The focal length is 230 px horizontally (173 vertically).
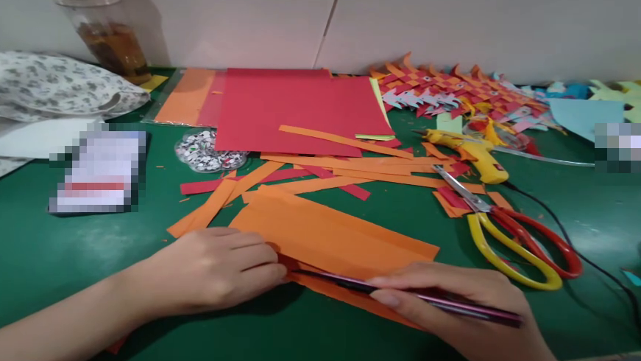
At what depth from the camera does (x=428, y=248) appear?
278mm

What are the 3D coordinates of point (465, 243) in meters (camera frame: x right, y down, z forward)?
(0.160, 0.093, 0.308)

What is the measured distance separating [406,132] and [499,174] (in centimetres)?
14.5

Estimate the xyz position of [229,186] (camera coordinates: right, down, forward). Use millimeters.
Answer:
(-111, 10, 266)

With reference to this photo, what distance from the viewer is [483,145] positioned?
1.330ft

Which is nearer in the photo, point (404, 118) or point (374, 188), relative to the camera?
point (374, 188)

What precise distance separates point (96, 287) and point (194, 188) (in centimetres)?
14.1

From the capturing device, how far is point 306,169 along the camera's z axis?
31.3 cm

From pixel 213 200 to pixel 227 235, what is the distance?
3.52 inches

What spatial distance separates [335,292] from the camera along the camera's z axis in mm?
218

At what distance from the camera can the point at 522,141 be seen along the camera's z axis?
47.6 cm

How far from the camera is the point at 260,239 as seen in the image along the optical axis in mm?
191

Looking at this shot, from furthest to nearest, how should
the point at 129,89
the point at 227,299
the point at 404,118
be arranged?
the point at 404,118 → the point at 129,89 → the point at 227,299

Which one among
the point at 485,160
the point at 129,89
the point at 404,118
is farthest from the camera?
the point at 404,118

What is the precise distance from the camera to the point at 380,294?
0.575ft

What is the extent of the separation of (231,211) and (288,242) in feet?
0.259

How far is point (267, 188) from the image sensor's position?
0.894ft

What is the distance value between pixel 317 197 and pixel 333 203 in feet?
0.070

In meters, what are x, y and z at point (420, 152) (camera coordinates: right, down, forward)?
(0.152, -0.059, 0.392)

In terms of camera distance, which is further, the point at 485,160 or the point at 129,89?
the point at 485,160

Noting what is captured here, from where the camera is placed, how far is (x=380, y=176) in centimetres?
33.8

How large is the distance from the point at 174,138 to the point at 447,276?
342 millimetres

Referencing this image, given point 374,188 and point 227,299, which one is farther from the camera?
point 374,188
